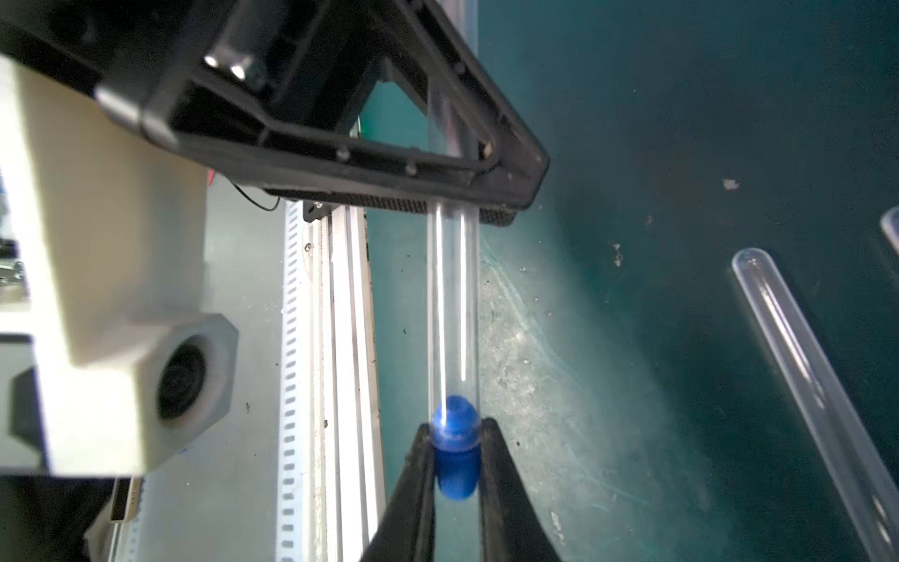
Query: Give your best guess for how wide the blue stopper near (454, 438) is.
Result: roughly 0.5 inches
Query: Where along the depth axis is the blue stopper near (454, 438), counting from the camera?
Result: roughly 3.3 inches
